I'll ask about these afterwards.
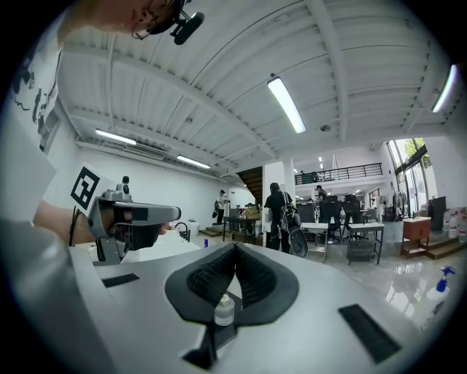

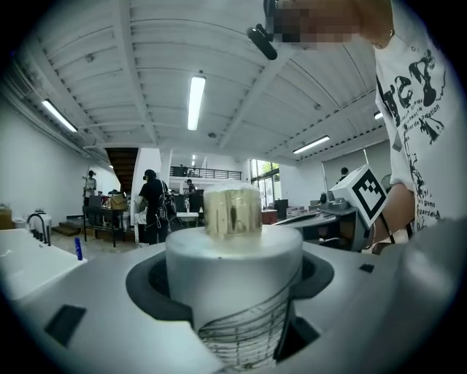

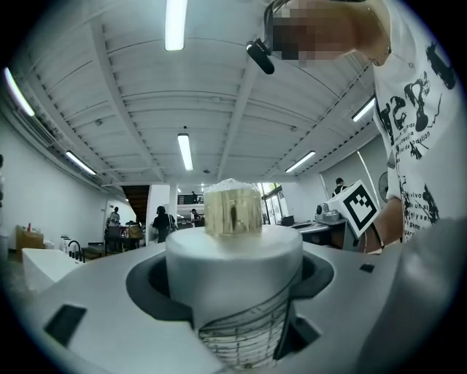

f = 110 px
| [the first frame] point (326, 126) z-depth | 1.59 m |
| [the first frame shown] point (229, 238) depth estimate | 4.45 m |
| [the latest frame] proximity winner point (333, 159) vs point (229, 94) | Point (229, 94) |
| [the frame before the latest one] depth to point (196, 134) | 3.03 m |
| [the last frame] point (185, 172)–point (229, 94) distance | 2.99 m |
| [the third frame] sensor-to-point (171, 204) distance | 3.51 m |
